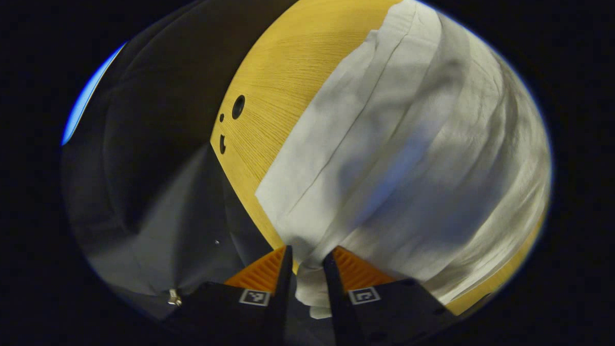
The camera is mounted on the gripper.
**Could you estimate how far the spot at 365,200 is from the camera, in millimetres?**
Roughly 103 millimetres.

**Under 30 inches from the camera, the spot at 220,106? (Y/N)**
Y.

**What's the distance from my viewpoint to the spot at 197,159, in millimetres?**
381 millimetres, roughly.

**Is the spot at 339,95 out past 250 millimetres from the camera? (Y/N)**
N.

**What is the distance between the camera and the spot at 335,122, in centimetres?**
Estimated at 13.0 centimetres.

